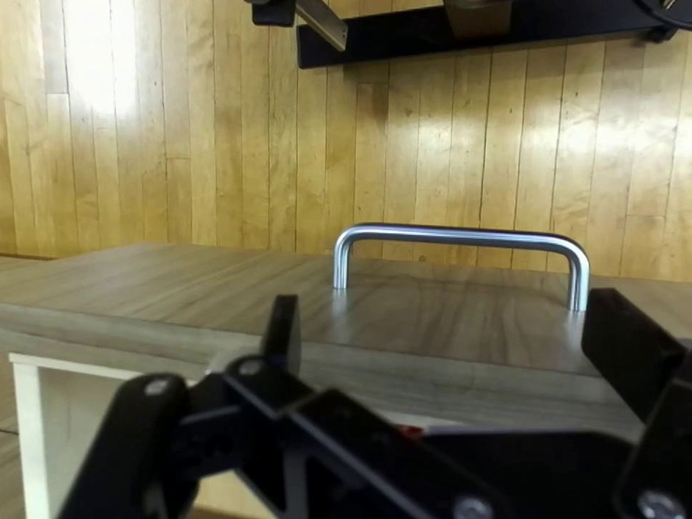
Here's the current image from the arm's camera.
Q1. distance camera the spot at (301, 244)
A1. Close to 39.5 inches.

Q2. distance camera the spot at (471, 27)
A2. Close to 29.0 inches.

Q3. distance camera the spot at (185, 175)
A3. Close to 41.8 inches.

